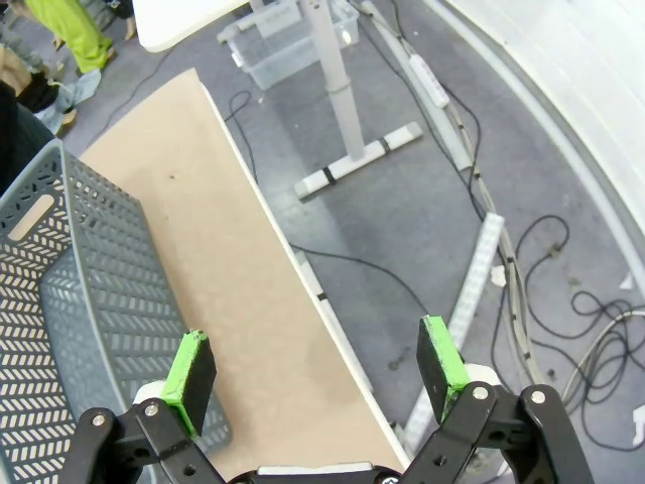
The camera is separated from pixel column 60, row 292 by 36.1 cm.
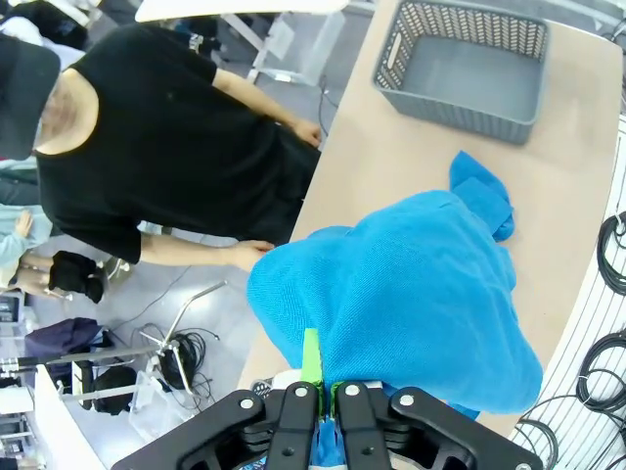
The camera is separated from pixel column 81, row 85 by 47.4 cm.
